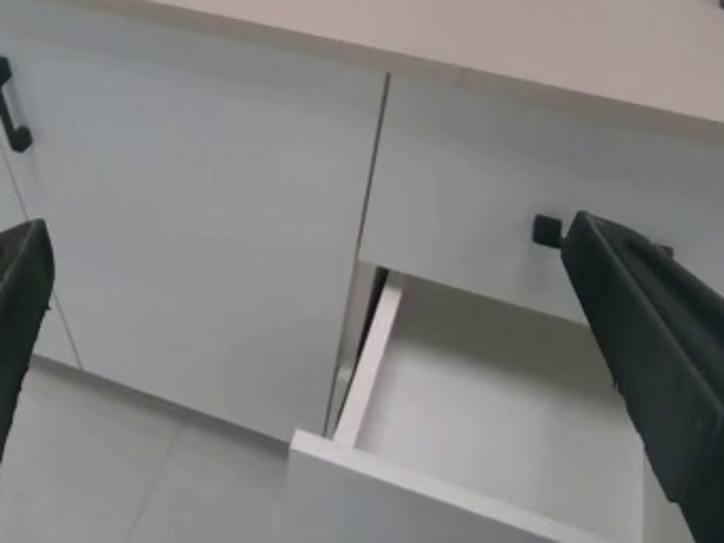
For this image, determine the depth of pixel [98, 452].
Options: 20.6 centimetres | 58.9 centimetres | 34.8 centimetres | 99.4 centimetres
99.4 centimetres
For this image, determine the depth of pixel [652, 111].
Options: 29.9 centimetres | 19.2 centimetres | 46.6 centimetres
46.6 centimetres
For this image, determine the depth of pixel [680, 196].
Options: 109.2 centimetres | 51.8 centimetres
51.8 centimetres
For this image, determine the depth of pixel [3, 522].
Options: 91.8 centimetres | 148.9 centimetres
91.8 centimetres
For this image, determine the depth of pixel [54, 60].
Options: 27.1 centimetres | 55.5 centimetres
55.5 centimetres
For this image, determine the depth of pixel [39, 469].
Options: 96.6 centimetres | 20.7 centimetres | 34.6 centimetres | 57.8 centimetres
96.6 centimetres
